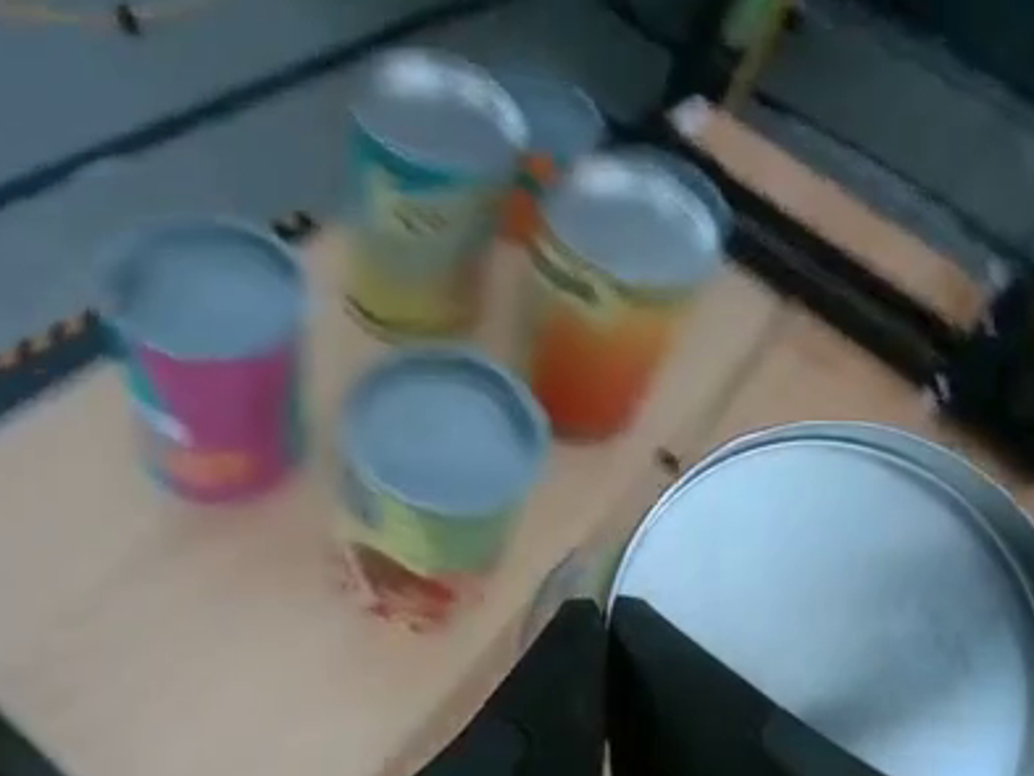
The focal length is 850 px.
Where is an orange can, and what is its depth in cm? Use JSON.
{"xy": [624, 261], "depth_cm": 30.5}
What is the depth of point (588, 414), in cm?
35.8
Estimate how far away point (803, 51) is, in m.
2.85
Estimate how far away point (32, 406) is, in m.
0.33
